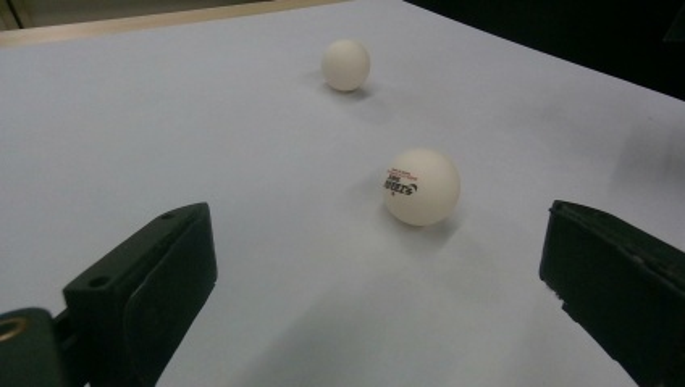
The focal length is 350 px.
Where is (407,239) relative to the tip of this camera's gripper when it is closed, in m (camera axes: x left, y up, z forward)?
(-0.024, -0.016, 0.069)

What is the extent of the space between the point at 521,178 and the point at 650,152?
0.477 ft

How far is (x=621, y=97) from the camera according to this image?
0.369 m

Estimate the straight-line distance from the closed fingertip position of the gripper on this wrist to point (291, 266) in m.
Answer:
0.064

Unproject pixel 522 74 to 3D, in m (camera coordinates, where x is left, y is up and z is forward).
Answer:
(-0.195, 0.129, 0.377)

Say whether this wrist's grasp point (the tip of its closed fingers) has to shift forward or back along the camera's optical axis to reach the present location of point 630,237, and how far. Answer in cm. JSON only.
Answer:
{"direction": "back", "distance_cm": 4.8}

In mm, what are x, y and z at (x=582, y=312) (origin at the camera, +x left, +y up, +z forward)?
(-51, -25, 73)

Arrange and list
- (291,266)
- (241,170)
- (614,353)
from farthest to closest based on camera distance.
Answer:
(241,170), (291,266), (614,353)

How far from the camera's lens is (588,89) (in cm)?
37.2

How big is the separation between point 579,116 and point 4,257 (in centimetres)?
41.0

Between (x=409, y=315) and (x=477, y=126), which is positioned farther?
(x=477, y=126)

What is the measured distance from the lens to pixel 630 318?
2.43 inches

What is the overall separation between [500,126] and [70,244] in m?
0.291

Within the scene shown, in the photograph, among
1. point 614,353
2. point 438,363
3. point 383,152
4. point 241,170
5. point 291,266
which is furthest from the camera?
point 383,152

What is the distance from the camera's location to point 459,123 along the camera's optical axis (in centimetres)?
28.0

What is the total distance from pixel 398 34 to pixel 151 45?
26.7cm

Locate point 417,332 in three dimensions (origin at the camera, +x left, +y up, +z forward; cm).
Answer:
(-3.1, -5.8, 14.6)

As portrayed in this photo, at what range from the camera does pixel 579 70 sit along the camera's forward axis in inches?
16.30

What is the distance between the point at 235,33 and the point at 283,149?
0.649 ft

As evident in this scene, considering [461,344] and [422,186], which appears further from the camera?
[422,186]

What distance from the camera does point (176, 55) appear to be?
0.991ft

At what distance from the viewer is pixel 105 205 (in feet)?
0.571

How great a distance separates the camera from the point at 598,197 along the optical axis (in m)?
0.231

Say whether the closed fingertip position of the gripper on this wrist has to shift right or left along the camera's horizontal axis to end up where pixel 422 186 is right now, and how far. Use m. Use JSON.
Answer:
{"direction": "right", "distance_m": 0.028}

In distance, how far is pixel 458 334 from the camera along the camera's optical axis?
0.147 meters

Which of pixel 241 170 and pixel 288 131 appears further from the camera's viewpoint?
pixel 288 131

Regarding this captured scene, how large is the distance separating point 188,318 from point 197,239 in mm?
17
